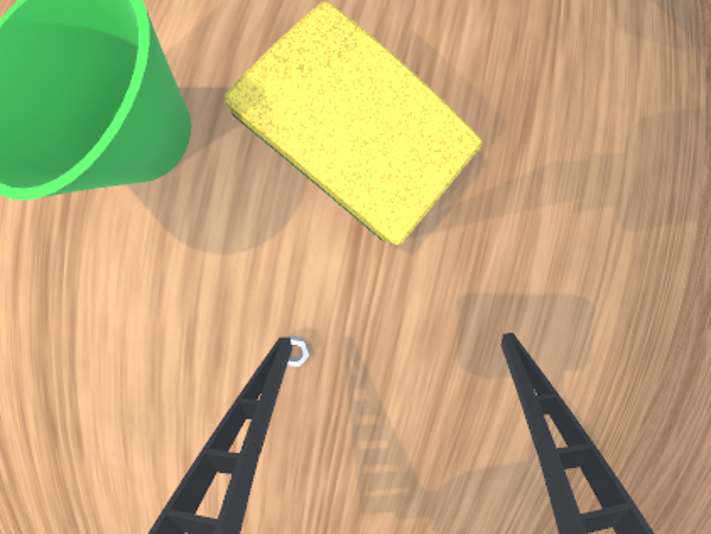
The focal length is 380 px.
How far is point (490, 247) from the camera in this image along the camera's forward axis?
194 millimetres

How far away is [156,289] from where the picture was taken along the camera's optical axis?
16.6 centimetres

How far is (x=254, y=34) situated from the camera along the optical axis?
0.517 feet

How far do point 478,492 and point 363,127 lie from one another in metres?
0.234

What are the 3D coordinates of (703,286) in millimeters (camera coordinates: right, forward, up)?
(470, 367, -23)

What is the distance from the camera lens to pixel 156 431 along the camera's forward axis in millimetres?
175

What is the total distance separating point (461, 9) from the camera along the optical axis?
0.172 metres

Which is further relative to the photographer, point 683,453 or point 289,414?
point 683,453

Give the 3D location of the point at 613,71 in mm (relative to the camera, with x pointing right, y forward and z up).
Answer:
(171, 194, 135)

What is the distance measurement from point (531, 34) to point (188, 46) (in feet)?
0.616

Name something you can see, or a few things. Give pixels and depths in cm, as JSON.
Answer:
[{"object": "cup", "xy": [73, 93], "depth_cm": 11.3}, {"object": "nut", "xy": [303, 355], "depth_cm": 17.7}, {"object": "sponge", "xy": [355, 122], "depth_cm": 14.8}]

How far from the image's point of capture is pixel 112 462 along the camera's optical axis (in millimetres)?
172

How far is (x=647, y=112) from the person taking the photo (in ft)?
0.668

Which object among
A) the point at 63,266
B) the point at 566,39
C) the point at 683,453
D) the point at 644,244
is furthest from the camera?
the point at 683,453

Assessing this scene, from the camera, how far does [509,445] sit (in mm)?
216

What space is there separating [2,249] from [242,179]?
14.4cm

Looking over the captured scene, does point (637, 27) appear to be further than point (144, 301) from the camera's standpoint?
Yes

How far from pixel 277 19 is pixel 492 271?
0.560 ft
